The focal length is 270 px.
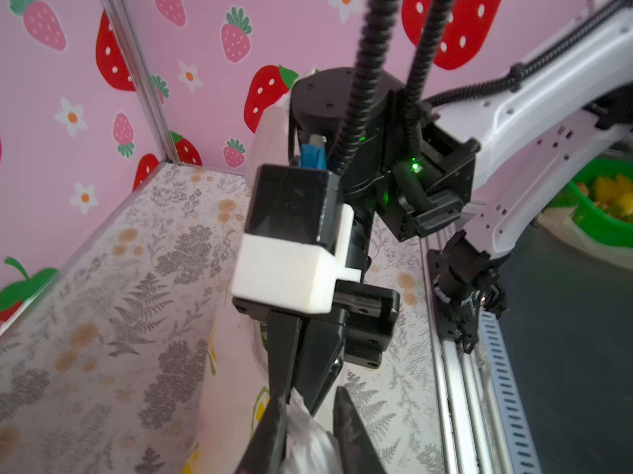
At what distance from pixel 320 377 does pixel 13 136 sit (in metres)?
0.627

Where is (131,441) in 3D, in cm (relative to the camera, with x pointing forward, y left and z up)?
(34.8, 25.4, -26.2)

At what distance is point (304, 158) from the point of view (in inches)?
4.38

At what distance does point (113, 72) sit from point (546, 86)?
2.562 ft

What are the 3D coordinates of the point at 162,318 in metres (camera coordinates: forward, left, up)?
(0.463, 0.276, -0.137)

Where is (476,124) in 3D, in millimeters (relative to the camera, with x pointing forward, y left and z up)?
(194, -113, 74)

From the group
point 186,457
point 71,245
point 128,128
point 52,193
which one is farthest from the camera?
point 128,128

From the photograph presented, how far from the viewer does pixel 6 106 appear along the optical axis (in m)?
0.423

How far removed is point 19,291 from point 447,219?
27.34 inches

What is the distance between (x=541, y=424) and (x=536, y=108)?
44.8cm

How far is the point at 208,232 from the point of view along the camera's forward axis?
1.975 ft

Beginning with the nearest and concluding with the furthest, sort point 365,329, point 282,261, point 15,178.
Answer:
1. point 282,261
2. point 365,329
3. point 15,178

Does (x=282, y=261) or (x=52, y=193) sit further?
(x=52, y=193)

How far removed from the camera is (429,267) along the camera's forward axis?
57.9 centimetres

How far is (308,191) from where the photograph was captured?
93 mm

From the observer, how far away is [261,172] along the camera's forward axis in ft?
0.318

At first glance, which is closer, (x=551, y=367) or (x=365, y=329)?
(x=365, y=329)

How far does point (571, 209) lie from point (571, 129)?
47.0 cm

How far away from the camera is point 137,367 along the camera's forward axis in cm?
40.8

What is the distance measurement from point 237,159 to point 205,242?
12.09 inches

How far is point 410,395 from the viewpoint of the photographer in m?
0.416

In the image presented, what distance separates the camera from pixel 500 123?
193mm

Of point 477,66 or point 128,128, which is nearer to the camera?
point 477,66
